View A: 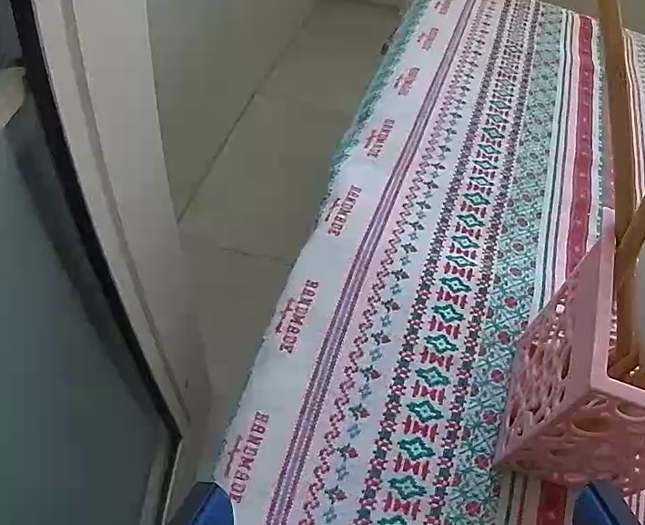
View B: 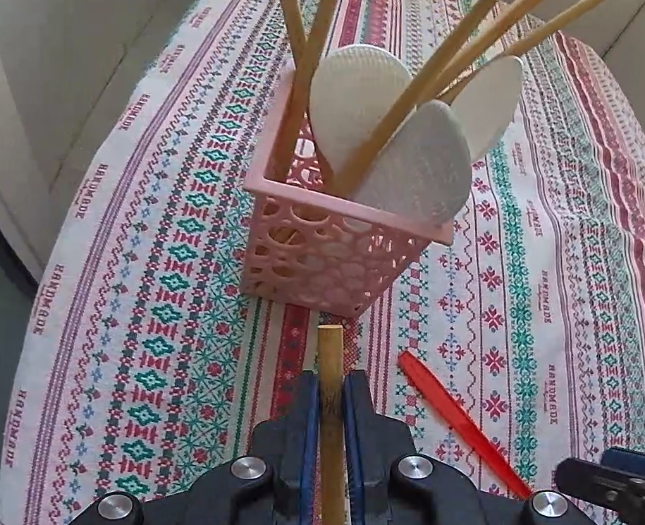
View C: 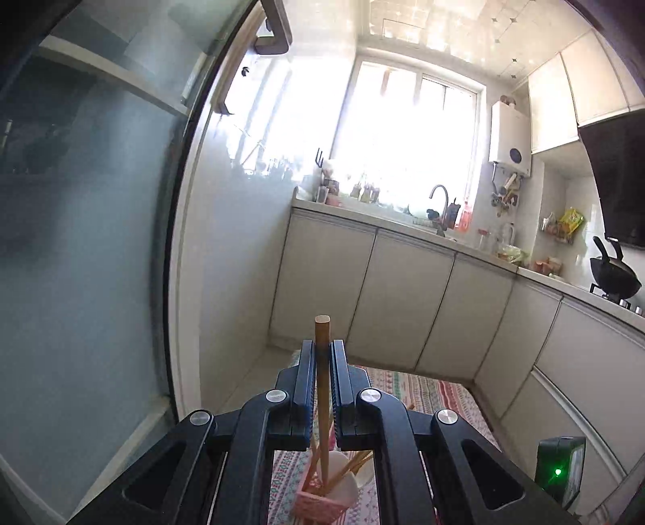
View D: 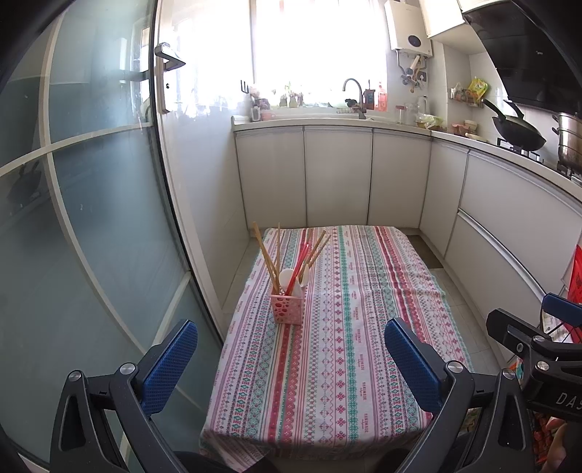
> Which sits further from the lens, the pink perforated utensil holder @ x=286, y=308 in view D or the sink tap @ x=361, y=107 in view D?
The sink tap
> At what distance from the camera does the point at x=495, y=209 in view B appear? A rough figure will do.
Roughly 315 millimetres
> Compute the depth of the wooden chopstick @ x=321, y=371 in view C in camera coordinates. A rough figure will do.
Roughly 123 millimetres
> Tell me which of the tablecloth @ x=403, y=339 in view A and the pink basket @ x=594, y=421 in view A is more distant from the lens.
The tablecloth
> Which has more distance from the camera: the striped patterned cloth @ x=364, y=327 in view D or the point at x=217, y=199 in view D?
The point at x=217, y=199 in view D
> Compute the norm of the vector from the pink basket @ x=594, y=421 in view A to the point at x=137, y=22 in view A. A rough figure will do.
Roughly 252 millimetres
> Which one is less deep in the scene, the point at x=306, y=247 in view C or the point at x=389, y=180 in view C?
The point at x=306, y=247 in view C
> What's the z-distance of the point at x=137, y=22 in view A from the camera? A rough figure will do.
Roughly 233 millimetres
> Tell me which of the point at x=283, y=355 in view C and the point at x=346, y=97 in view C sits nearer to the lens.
The point at x=283, y=355 in view C
